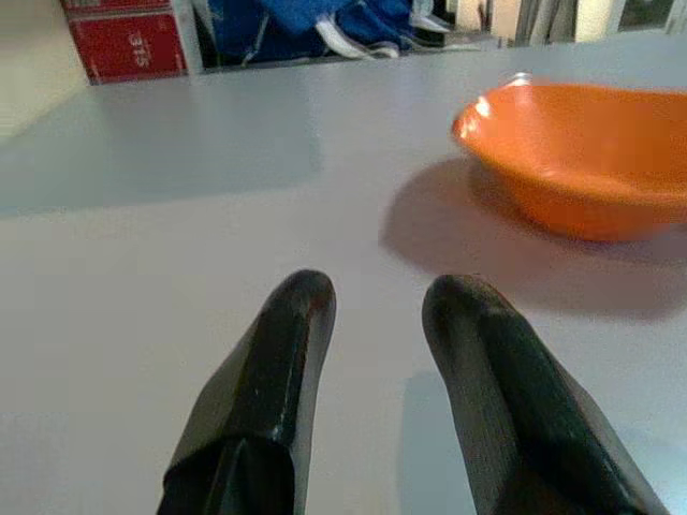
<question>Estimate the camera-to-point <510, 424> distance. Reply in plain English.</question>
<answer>Point <510, 424> sits about 6.1 cm away.</answer>
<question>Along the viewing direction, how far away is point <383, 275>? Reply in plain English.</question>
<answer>I'd estimate 23.1 cm.</answer>
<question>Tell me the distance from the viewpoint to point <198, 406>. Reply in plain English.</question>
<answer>6.5 cm or so.</answer>
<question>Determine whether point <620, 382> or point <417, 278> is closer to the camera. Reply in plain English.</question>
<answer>It's point <620, 382>.</answer>
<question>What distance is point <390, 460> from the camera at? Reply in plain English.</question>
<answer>About 14.2 cm.</answer>
